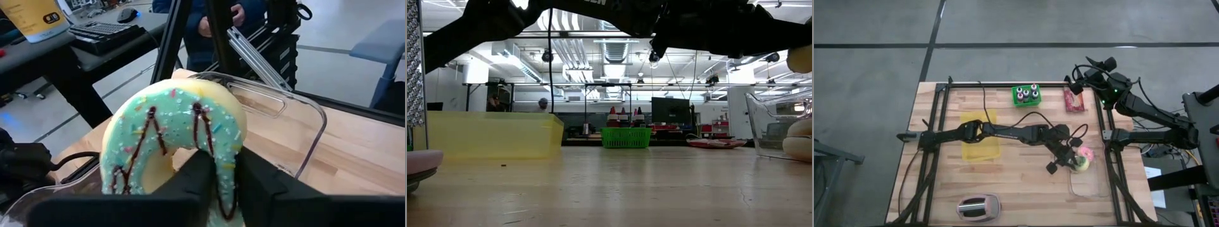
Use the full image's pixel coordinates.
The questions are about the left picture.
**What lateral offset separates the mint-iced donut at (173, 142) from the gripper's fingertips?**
2.3 centimetres to the left.

